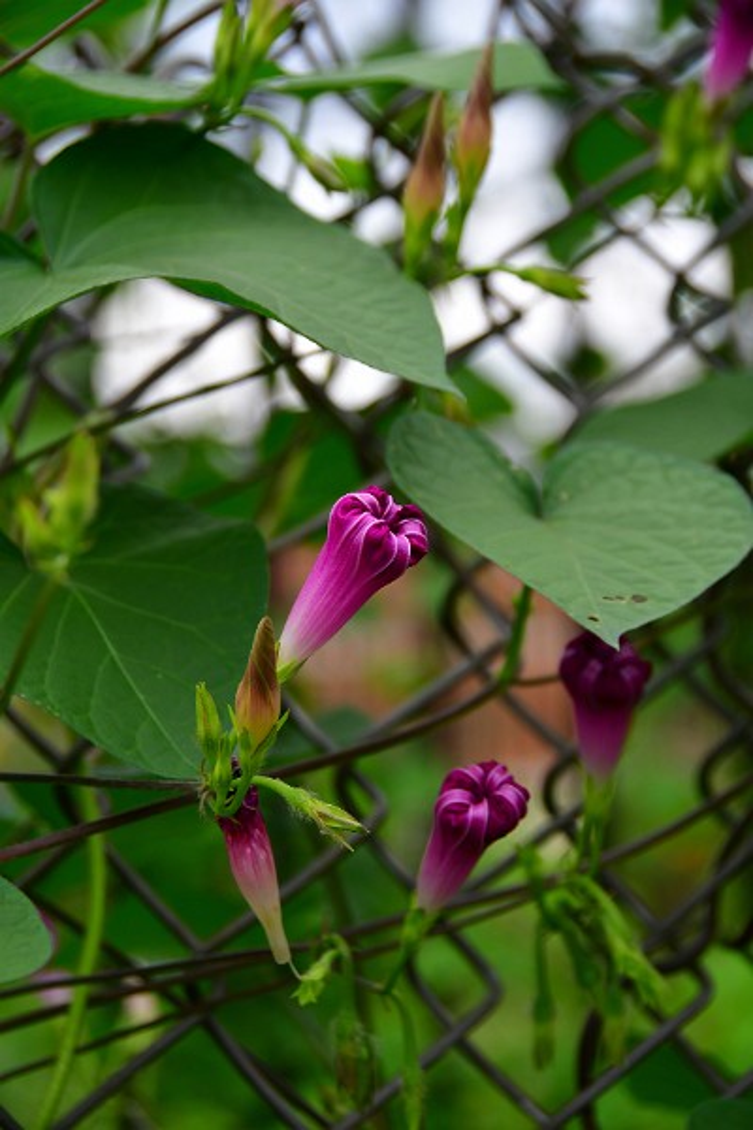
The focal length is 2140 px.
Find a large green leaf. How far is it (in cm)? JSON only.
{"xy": [433, 74], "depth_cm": 51.6}
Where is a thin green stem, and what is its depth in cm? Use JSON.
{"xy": [516, 637], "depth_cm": 48.8}
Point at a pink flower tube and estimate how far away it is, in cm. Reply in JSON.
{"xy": [351, 569], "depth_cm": 41.6}
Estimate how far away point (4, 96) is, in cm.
47.2
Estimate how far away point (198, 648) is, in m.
0.448
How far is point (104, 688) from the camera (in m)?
0.435
